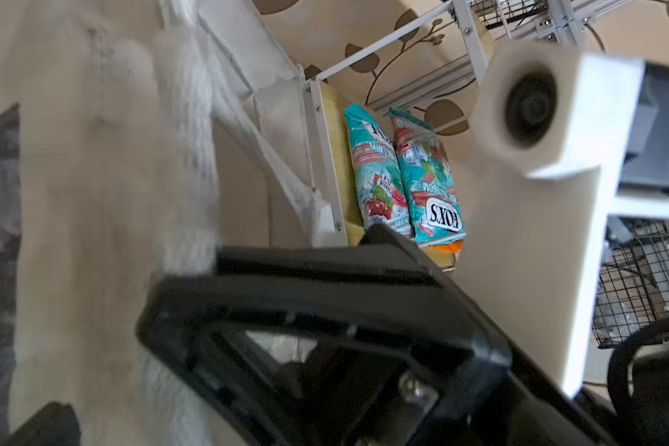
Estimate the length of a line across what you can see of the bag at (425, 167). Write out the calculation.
Real size ~ 16.7 cm
Endpoints: (414, 116), (443, 251)
Size in the image = sqrt((443 - 414)**2 + (251 - 116)**2) = 138 px
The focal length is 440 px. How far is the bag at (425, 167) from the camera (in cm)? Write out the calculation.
Depth = focal length * real size / size in the image = 440 * 16.7 / 138 = 53.2 cm
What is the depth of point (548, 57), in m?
0.114
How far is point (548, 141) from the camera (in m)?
0.111
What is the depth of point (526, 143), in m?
0.117
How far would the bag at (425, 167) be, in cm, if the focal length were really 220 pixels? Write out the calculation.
Depth = focal length * real size / size in the image = 220 * 16.7 / 138 = 26.6 cm
